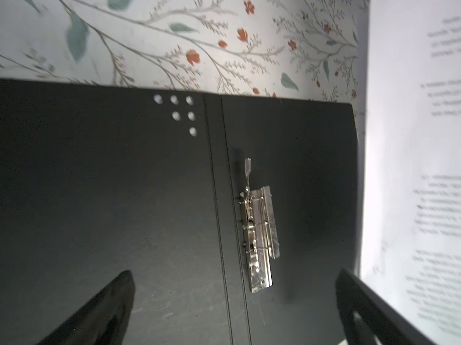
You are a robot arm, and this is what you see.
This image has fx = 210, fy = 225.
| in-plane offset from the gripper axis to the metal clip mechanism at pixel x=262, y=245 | Right 3.3 centimeters / down 9.1 centimeters |
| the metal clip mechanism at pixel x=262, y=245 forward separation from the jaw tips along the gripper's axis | 10.6 centimeters |
